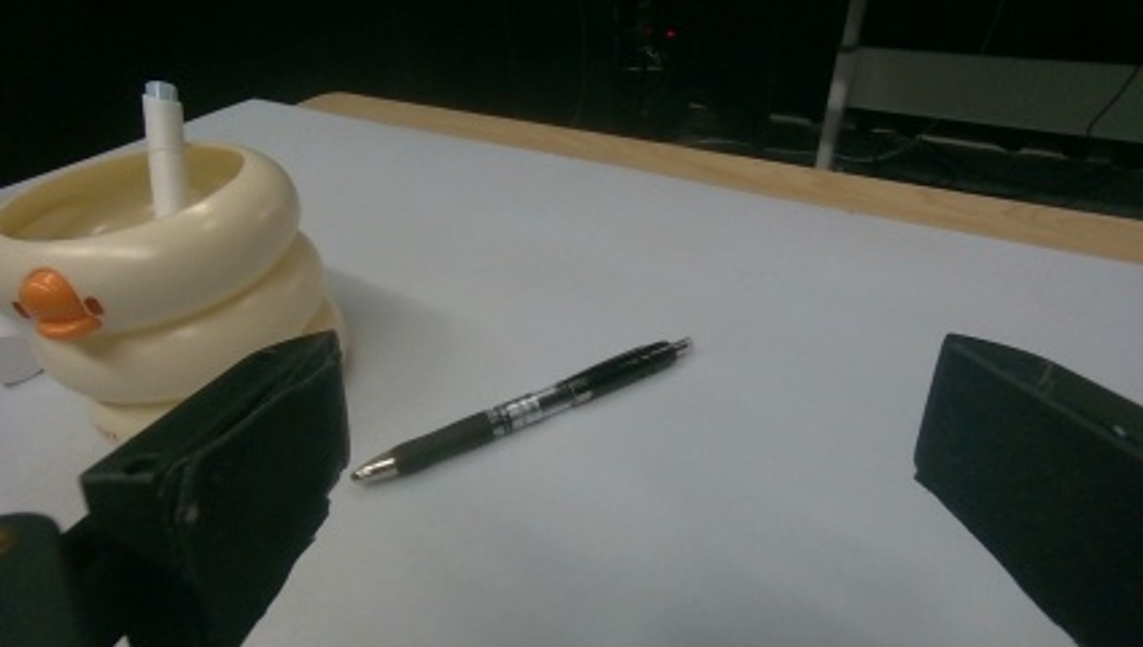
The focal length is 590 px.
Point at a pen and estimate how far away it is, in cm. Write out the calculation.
Pixel: (645, 359)
Edges: (356, 479), (690, 342)
Span in the image = √((690 − 356)² + (479 − 342)²) = 361 px
Physical span ≈ 14.8 cm
Depth = focal length × physical span ÷ span in the image = 590 × 14.8 ÷ 361 = 24.2 cm
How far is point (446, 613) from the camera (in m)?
0.18
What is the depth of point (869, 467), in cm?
21.2
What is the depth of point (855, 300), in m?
0.29
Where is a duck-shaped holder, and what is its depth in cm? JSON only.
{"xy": [152, 297], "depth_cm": 18.3}
